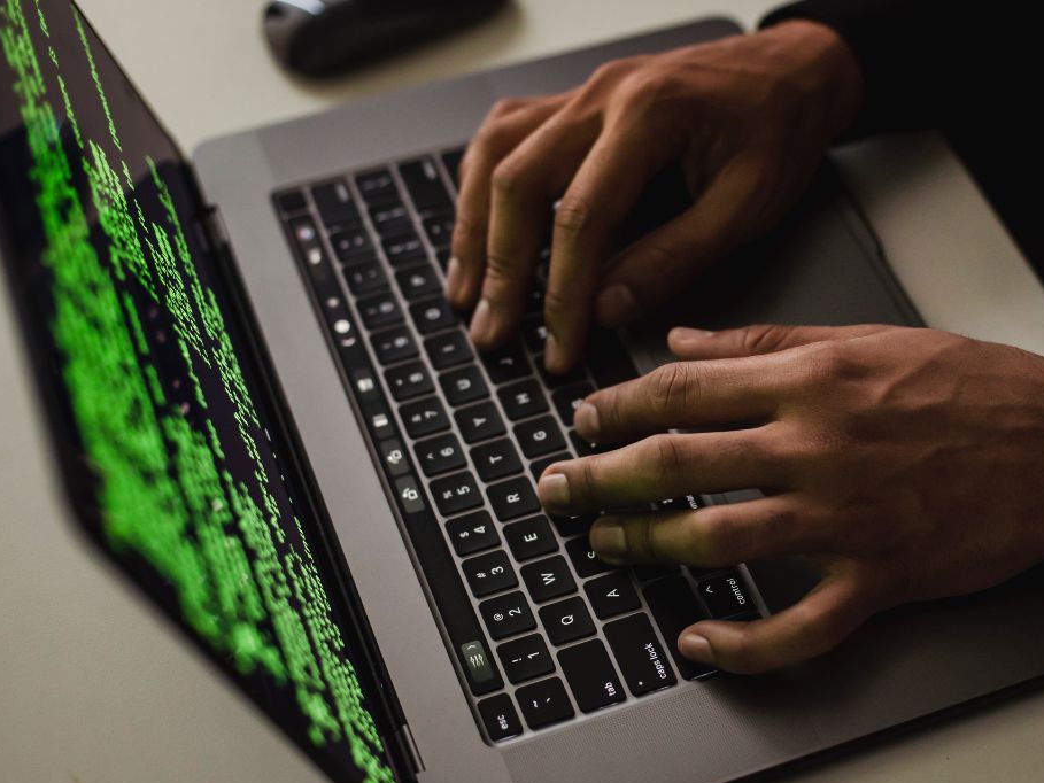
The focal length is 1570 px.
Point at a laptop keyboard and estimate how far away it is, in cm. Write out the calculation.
Position in the image: (490, 460)
Edges: (335, 178), (618, 704)
Apparent span = √((618 - 335)² + (704 - 178)²) = 597 px
Real span ≈ 24.1 cm
Distance from the camera = focal length · real span / apparent span = 1570 · 24.1 / 597 = 63.4 cm
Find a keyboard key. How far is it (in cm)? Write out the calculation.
Position in the image: (675, 620)
Edges: (664, 580), (694, 679)
Apparent span = √((694 - 664)² + (679 - 580)²) = 103 px
Real span ≈ 3.9 cm
Distance from the camera = focal length · real span / apparent span = 1570 · 3.9 / 103 = 59.4 cm
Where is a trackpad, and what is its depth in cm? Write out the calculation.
Position in the image: (790, 280)
Edges: (628, 333), (878, 247)
Apparent span = √((878 - 628)² + (333 - 247)²) = 264 px
Real span ≈ 11.8 cm
Distance from the camera = focal length · real span / apparent span = 1570 · 11.8 / 264 = 70.2 cm
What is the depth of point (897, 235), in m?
0.727
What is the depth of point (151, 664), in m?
0.613
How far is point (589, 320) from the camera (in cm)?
67.9
